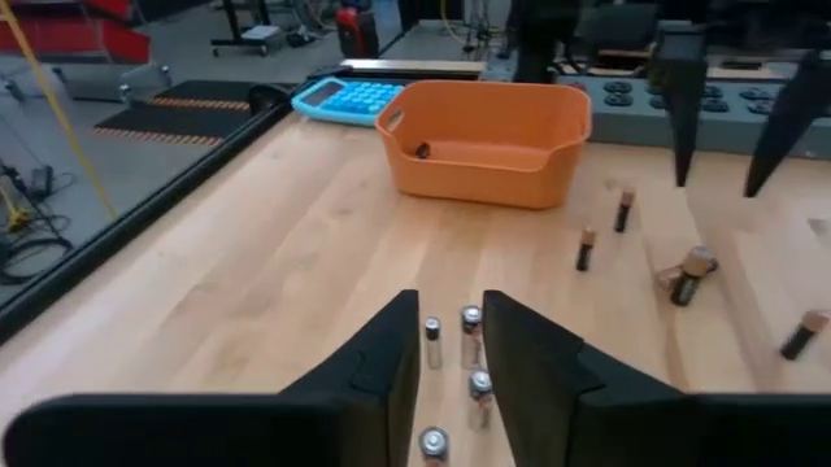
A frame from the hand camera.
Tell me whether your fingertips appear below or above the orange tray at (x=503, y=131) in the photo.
The fingertips appear below the orange tray at (x=503, y=131) in the photo.
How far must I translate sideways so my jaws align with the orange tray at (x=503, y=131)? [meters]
0.089 meters to the right.
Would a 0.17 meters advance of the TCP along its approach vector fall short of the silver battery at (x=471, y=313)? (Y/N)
N
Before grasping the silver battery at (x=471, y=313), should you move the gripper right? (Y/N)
Y
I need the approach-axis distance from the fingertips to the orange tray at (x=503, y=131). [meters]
I'd say 0.419 meters.
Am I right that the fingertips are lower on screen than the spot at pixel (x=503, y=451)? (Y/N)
N.
